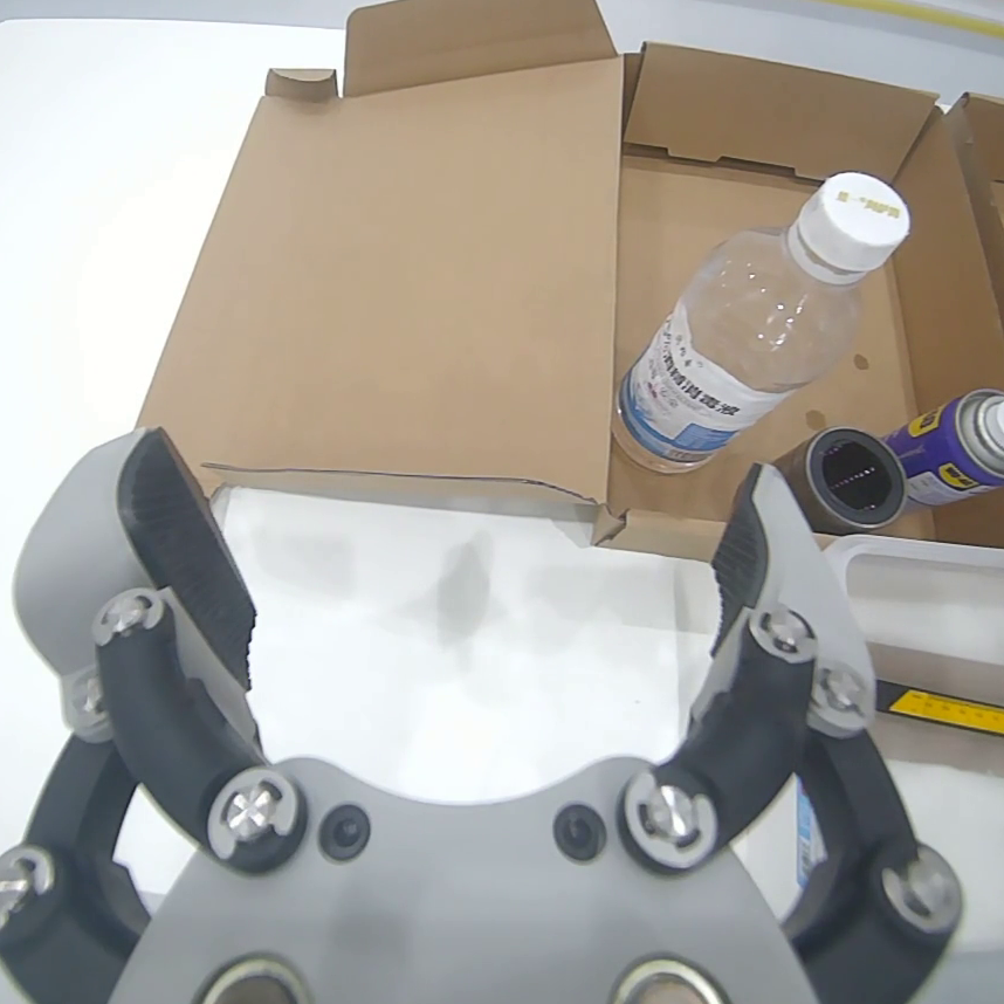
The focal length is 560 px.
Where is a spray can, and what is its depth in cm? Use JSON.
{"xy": [984, 439], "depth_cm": 23.3}
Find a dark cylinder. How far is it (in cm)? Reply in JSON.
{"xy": [844, 478], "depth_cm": 27.5}
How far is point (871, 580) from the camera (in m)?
0.30
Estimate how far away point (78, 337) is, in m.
0.35
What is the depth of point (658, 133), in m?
0.40
